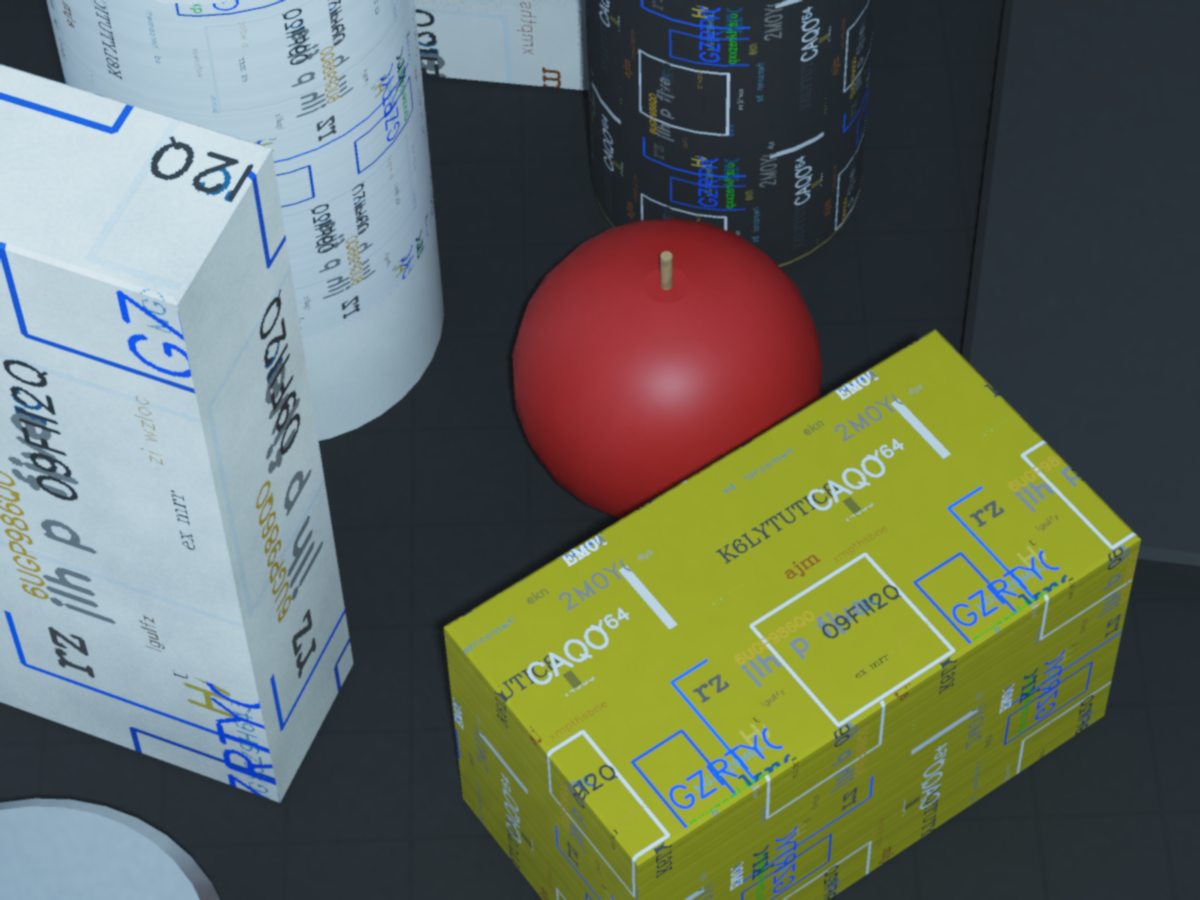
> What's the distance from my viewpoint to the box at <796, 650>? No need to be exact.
The camera is 641 millimeters from the box at <796, 650>.
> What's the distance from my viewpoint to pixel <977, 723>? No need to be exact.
The camera is 670 millimeters from pixel <977, 723>.
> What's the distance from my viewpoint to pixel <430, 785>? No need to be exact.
The camera is 707 millimeters from pixel <430, 785>.
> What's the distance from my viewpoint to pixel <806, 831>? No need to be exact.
The camera is 655 millimeters from pixel <806, 831>.
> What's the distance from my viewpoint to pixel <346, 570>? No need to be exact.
The camera is 739 millimeters from pixel <346, 570>.
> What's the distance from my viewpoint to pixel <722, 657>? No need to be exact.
The camera is 640 millimeters from pixel <722, 657>.
